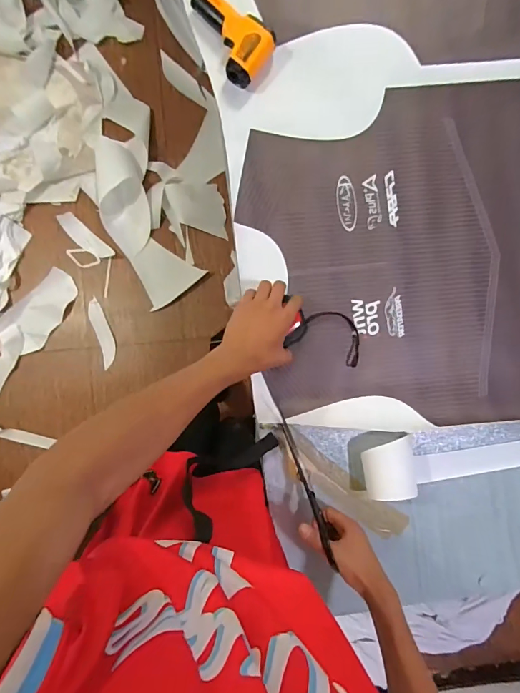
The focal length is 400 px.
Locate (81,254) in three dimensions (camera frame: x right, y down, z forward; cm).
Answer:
(-58.0, -29.7, 133.7)

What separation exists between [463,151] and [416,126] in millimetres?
86

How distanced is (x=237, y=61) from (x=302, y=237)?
269 millimetres

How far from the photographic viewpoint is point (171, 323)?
1.335m

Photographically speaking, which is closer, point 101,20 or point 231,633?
point 231,633

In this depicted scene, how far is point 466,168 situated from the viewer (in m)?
0.646

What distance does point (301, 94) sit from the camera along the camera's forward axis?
653mm

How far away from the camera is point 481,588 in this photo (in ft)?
1.979

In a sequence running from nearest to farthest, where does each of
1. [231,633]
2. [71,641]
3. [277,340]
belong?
[71,641] → [231,633] → [277,340]

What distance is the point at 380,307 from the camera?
24.94 inches

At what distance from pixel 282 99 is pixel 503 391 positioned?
58.4 cm

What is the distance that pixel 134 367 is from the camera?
132.4 centimetres

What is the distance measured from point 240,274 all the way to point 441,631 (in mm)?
1383

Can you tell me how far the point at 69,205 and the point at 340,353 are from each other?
1142mm

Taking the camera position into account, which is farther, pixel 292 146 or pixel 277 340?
pixel 292 146

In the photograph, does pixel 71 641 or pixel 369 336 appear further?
pixel 369 336

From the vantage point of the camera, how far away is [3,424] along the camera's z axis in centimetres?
133.1

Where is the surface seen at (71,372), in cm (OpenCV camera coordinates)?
(-61.4, 8.8, 131.6)

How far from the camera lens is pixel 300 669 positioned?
0.252m

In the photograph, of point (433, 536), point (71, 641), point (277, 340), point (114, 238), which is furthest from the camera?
point (114, 238)

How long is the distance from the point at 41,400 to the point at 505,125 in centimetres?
138.8

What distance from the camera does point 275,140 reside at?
64.9 centimetres

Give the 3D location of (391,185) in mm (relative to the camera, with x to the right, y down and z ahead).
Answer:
(212, -257, 646)
